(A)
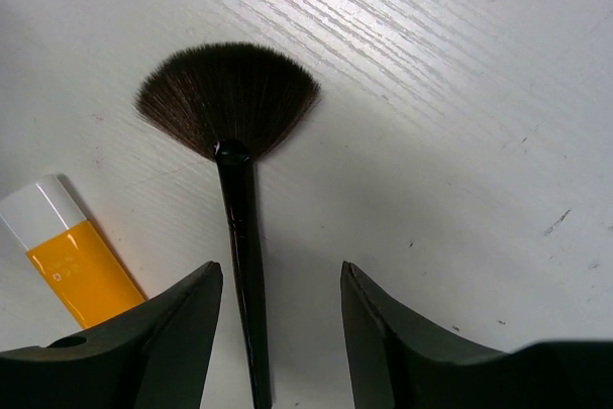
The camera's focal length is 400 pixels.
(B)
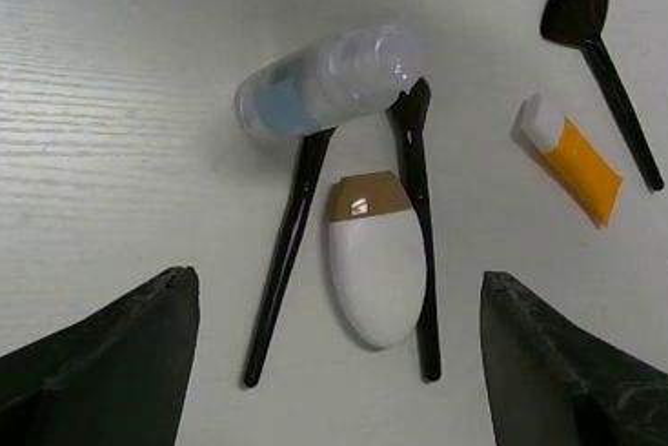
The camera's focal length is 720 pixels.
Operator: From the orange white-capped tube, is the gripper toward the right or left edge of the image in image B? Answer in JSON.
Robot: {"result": "left"}
